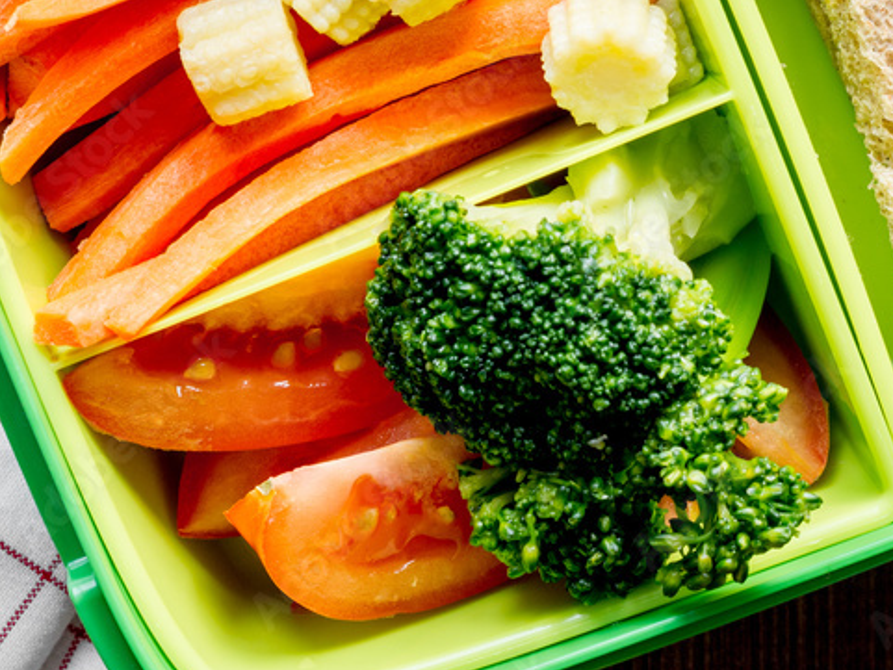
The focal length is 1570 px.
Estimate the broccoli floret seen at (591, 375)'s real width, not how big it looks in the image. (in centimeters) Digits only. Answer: 4.5
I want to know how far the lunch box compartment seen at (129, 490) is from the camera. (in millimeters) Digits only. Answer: 218
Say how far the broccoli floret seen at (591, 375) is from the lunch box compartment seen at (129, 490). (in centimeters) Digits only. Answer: 6.6
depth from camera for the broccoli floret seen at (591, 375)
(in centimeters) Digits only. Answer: 19.3
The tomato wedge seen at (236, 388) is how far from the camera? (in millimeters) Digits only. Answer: 217
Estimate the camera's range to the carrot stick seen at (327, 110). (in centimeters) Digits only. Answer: 21.2
